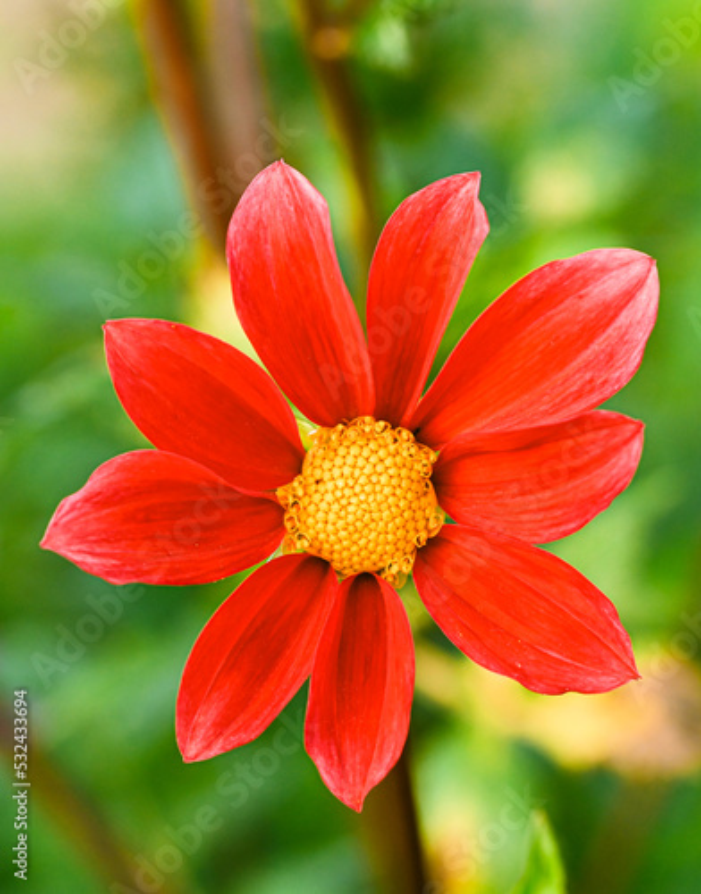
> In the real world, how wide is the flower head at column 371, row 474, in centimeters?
~8.1 cm
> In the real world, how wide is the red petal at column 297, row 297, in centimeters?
~1.4 cm
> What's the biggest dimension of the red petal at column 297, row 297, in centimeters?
~3.3 cm
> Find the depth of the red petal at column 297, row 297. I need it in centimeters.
~18.9 cm
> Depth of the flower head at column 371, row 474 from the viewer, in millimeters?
~194 mm
